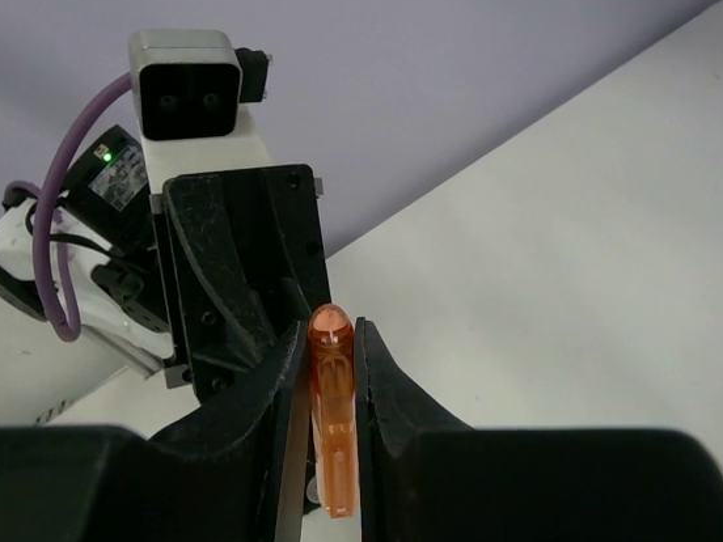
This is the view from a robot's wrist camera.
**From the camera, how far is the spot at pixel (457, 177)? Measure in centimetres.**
72cm

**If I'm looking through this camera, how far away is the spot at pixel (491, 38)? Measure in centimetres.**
68cm

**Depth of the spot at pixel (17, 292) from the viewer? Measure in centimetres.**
47cm

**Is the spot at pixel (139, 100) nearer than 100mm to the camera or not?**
nope

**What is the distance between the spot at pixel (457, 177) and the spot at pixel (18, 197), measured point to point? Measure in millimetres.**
516mm

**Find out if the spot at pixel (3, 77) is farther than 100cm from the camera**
nope

